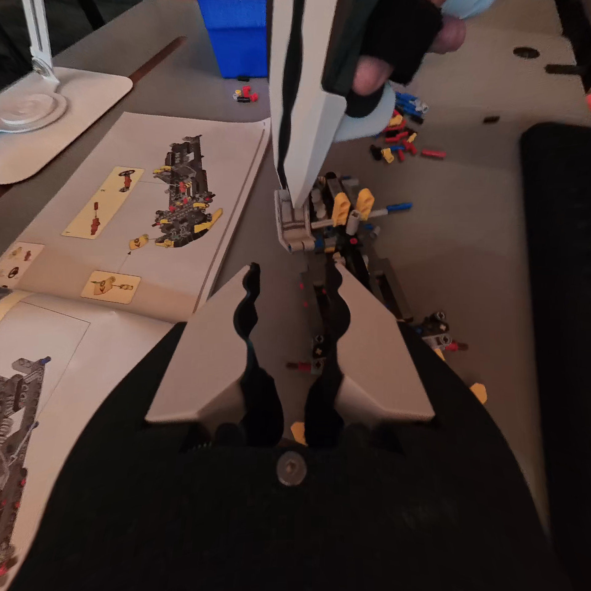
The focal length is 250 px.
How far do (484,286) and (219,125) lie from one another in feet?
1.078

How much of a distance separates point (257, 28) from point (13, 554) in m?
0.499

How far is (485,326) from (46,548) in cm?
23.1

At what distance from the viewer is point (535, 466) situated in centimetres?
14.5

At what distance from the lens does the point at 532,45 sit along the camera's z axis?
370 millimetres

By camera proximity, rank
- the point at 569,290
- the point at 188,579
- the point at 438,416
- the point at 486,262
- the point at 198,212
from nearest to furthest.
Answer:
the point at 188,579 → the point at 438,416 → the point at 569,290 → the point at 486,262 → the point at 198,212

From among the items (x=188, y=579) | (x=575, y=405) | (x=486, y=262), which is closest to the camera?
(x=188, y=579)

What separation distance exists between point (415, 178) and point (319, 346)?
21.1 cm

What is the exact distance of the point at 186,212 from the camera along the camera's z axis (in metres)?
0.236

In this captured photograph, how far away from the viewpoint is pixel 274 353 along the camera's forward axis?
0.177m

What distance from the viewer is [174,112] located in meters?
0.315

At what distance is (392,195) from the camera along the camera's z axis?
243 millimetres

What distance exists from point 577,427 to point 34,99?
0.614 metres

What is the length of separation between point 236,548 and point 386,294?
16.6 centimetres

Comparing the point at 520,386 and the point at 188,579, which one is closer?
the point at 188,579

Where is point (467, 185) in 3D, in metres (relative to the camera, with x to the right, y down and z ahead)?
(0.171, -0.110, 0.247)

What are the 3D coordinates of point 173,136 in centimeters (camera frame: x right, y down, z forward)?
(-14.2, -18.6, 29.0)

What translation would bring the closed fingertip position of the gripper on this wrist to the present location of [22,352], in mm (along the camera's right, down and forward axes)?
(-179, 52, 10)

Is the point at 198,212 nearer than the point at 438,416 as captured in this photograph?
No

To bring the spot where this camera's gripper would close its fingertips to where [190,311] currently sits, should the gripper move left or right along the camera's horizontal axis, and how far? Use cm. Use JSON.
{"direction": "left", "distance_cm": 8.0}

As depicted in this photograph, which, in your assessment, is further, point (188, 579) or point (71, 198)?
point (71, 198)

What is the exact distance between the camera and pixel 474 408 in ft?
0.212

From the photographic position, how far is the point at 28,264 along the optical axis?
0.691 feet

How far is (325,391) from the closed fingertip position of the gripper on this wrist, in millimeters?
80

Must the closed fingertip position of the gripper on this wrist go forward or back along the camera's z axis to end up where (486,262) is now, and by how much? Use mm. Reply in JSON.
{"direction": "forward", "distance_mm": 55}

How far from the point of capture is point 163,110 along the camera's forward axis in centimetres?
31.7

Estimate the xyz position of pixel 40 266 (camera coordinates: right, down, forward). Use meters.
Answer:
(-0.215, -0.025, 0.209)
